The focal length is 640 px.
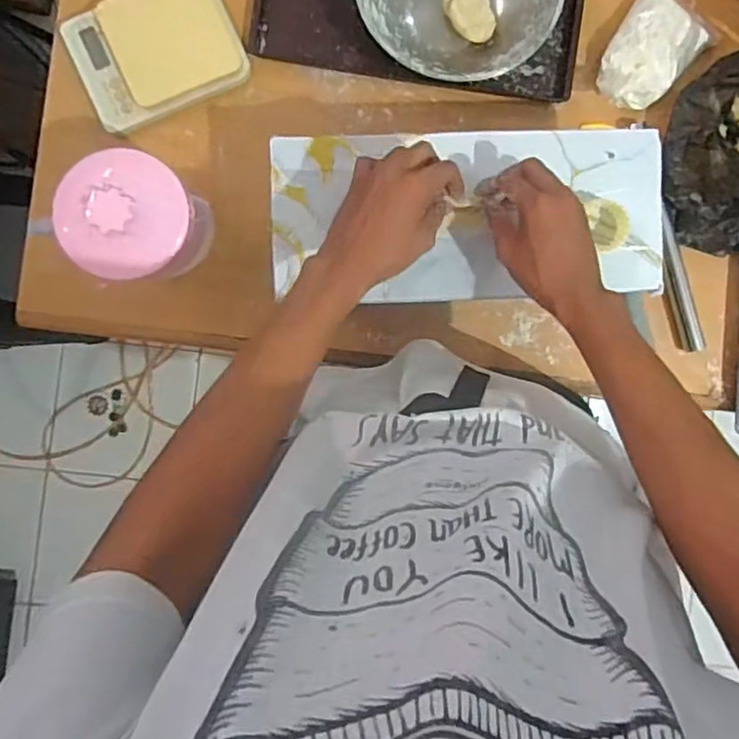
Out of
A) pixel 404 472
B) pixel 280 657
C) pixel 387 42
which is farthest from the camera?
pixel 387 42

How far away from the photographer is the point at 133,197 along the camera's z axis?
58.2 centimetres

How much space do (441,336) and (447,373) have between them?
0.681 feet

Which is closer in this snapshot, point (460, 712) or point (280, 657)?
point (460, 712)

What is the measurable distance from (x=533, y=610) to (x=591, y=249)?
1.071 ft

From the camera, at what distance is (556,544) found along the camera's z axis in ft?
1.19

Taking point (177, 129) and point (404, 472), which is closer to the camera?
point (404, 472)

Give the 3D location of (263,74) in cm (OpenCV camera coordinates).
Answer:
(-11.8, -34.4, 71.3)

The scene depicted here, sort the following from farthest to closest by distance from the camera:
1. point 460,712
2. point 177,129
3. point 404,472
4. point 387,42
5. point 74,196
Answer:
point 177,129 > point 387,42 > point 74,196 > point 404,472 > point 460,712

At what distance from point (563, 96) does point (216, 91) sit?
402mm

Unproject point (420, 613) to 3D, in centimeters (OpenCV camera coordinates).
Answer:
(2.4, 10.4, 29.7)

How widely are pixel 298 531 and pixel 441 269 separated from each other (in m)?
0.33

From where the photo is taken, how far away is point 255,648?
0.28 meters

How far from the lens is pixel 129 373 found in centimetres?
152.3

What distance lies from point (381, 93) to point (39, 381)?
1.15 m

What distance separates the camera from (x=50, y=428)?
1.54m

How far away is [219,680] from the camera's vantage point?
0.27 m

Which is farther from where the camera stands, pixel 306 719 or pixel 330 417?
pixel 330 417

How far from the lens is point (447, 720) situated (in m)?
0.24

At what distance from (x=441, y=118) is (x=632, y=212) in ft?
0.85

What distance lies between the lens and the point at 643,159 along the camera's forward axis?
0.57 metres

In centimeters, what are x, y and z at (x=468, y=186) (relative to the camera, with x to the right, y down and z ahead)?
(9.6, -17.7, 58.8)

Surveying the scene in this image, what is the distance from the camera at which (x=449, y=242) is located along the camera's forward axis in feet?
1.97
